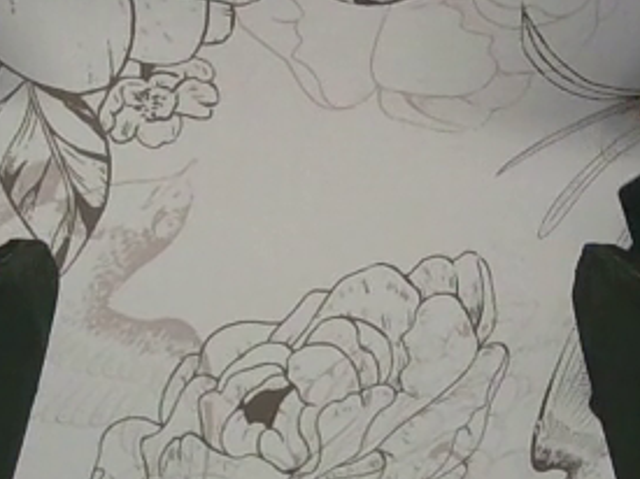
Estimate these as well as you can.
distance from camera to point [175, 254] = 211 millimeters.
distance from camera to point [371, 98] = 209 millimeters.
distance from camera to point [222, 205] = 208 millimeters.
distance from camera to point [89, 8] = 166 millimeters.
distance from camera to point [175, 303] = 221 millimeters.
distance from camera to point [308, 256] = 230 millimeters.
